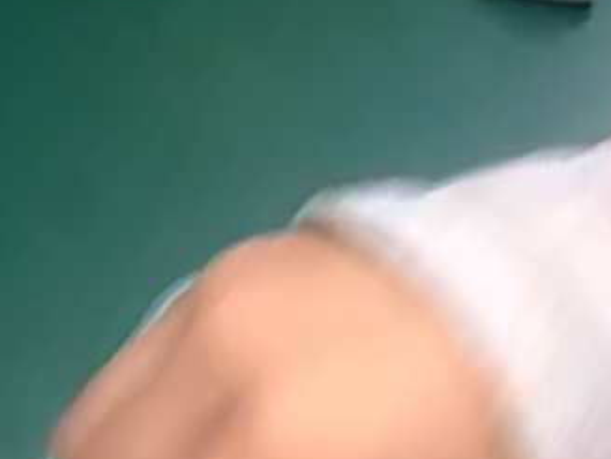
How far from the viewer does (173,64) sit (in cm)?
39.3

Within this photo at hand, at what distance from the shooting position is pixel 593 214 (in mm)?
220

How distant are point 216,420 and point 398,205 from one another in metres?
0.055

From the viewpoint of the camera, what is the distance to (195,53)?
0.397m

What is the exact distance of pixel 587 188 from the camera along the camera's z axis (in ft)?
0.740

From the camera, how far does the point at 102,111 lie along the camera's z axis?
1.252 ft

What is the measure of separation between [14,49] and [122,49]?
34mm

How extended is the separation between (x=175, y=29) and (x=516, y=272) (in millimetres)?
215

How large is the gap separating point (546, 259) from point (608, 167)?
2.9 cm

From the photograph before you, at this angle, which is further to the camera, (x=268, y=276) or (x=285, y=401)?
(x=268, y=276)

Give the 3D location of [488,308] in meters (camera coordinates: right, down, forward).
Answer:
(0.028, 0.012, 0.204)

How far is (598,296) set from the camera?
207 mm

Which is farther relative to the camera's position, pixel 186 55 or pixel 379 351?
pixel 186 55

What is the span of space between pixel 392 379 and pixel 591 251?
41 millimetres

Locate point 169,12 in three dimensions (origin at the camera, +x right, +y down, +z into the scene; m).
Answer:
(-0.043, -0.068, 0.398)

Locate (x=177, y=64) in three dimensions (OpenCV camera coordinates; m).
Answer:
(-0.040, -0.051, 0.394)

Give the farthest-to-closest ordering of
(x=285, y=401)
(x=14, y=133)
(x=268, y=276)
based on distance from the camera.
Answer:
(x=14, y=133) → (x=268, y=276) → (x=285, y=401)

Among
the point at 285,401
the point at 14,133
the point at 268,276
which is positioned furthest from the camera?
the point at 14,133

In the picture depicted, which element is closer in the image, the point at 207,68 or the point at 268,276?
the point at 268,276

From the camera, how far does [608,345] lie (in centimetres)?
20.2

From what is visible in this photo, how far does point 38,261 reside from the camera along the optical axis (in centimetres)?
35.4

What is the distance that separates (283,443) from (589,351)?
5.0 centimetres

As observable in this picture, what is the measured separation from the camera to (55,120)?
14.69 inches
